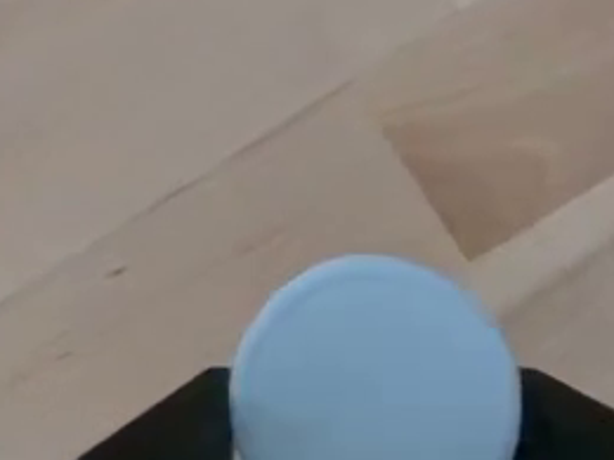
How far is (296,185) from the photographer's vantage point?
16.3 cm

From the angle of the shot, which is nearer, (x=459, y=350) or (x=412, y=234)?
(x=459, y=350)

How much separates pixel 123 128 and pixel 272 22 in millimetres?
40

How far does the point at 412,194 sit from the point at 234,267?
4.0cm

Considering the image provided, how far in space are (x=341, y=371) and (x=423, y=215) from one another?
79mm

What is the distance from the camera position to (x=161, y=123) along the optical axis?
6.55 inches

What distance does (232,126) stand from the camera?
16.6cm

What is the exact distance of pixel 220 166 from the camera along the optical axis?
0.164m

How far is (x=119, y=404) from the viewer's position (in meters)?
0.158

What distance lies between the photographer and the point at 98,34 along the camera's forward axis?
6.70 inches

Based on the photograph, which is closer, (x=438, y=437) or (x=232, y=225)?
(x=438, y=437)

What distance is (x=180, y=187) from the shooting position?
6.46 inches

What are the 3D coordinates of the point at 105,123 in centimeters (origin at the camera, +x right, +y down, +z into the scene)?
(-4.4, -2.3, 16.7)

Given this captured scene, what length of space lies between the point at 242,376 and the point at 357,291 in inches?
0.65

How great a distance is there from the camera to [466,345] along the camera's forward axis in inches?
3.43

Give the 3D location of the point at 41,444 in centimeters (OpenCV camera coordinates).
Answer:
(-5.6, 4.5, 15.7)

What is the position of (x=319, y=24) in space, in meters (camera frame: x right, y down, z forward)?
(0.003, -0.044, 0.168)

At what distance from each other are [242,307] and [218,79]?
0.164 feet

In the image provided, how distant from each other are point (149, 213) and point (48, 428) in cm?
5.0

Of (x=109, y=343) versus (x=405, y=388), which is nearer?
(x=405, y=388)

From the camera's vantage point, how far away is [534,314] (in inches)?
6.17
